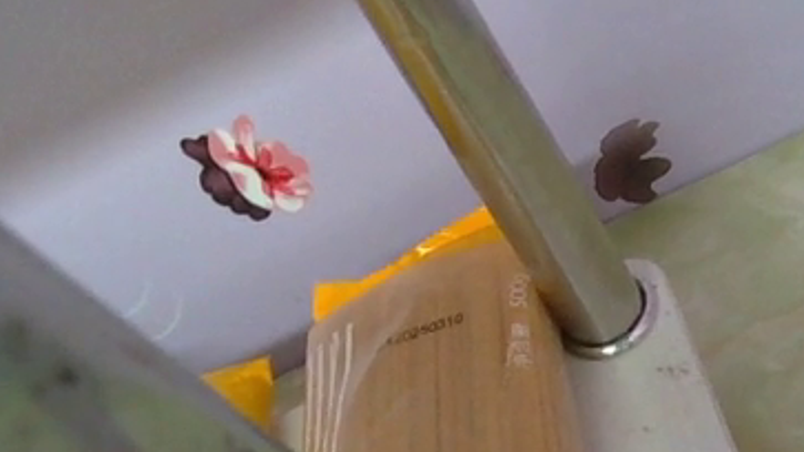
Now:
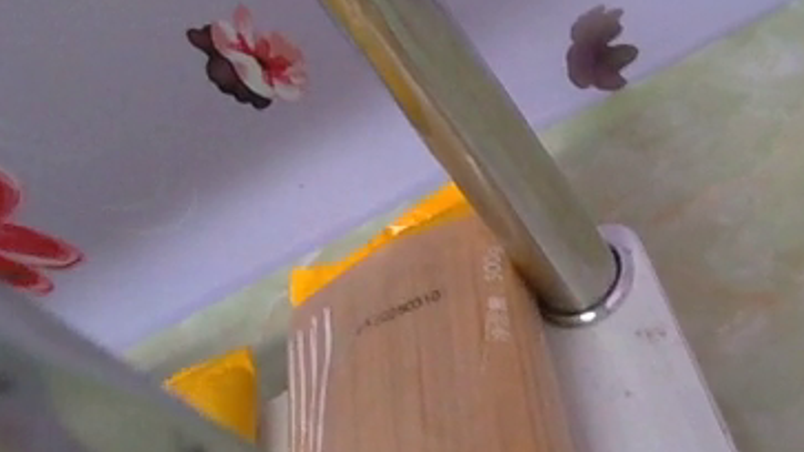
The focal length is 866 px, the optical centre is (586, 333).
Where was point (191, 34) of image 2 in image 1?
[185, 144]
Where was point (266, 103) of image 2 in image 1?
[265, 214]
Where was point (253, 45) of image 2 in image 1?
[254, 156]
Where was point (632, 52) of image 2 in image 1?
[665, 165]
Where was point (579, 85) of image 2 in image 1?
[606, 197]
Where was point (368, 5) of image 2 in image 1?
moved
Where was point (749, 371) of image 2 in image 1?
out of view
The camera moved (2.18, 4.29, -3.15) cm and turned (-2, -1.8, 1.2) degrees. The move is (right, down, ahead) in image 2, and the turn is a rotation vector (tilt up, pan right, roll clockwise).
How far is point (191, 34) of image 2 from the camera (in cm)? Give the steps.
Same point in image 1: (185, 144)
Lens distortion: small
Without the rotation = (185, 144) rotated by (2, 1.8, -1.2) degrees = (210, 123)
Shift in y = 123 - 34 = 89 px
Pixels from centre = 123 - 333 = -210 px
Depth = (focal length × move down - pixels from centre × move ahead) / shift = (866 × 4.29 - (-210) × (-3.15)) / 89 = (3715.14 - 661.5) / 89 = 3053.64 / 89 = 34.3 cm
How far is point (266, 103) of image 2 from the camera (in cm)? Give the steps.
Same point in image 1: (265, 214)
Lens distortion: small
Without the rotation = (265, 214) rotated by (2, 1.8, -1.2) degrees = (291, 191)
Shift in y = 191 - 103 = 88 px
Pixels from centre = 191 - 333 = -142 px
Depth = (focal length × move down - pixels from centre × move ahead) / shift = (866 × 4.29 - (-142) × (-3.15)) / 88 = (3715.14 - 447.3) / 88 = 3267.84 / 88 = 37.1 cm
